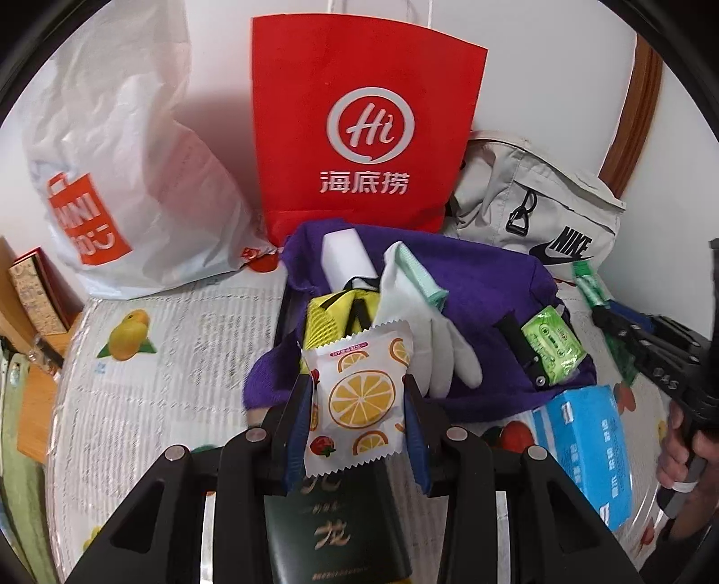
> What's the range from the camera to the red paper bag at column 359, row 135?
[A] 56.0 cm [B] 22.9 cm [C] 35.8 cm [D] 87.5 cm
[B]
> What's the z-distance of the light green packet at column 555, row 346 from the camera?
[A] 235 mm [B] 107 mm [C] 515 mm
[A]
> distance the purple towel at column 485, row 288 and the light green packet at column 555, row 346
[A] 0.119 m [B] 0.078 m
[A]
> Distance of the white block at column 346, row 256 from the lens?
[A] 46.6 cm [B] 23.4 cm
[B]
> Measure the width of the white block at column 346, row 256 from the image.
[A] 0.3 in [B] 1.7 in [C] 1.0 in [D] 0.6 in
[B]
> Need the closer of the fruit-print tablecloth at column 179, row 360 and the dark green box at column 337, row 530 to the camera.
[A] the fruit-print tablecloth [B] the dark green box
[B]
